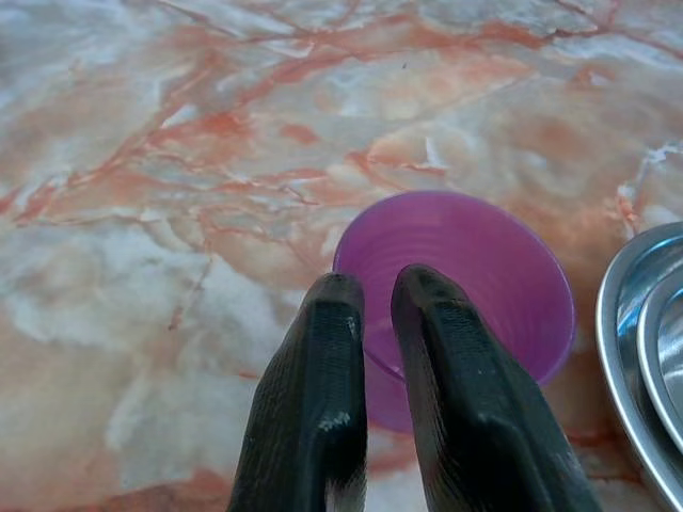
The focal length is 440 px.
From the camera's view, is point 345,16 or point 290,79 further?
point 345,16

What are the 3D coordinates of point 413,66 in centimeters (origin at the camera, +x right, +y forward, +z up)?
(6.1, 35.8, 15.9)

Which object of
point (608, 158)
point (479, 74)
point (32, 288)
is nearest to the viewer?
point (32, 288)

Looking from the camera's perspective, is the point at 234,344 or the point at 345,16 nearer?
the point at 234,344

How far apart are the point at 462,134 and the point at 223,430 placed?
24.6 cm

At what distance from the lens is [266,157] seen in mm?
274

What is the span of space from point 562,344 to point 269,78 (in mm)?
284

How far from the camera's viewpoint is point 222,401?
0.589 ft

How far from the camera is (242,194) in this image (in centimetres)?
25.2

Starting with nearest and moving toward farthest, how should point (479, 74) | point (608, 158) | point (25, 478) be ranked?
point (25, 478)
point (608, 158)
point (479, 74)

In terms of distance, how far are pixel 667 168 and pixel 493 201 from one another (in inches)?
5.93

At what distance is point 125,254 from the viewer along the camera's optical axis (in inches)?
8.67

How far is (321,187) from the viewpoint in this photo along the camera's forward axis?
0.26 metres

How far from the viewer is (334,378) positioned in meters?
0.06

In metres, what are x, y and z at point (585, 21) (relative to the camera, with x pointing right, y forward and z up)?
(0.258, 0.447, 0.247)

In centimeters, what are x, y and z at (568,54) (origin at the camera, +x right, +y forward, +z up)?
(21.4, 39.8, 18.9)

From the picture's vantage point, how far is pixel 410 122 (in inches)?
12.17

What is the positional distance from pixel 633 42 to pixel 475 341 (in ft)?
1.67

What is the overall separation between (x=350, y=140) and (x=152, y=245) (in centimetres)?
14.5

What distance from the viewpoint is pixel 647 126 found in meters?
0.34

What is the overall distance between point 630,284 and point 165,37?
37.5 cm

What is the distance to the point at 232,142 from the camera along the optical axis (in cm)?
28.1

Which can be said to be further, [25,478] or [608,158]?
[608,158]
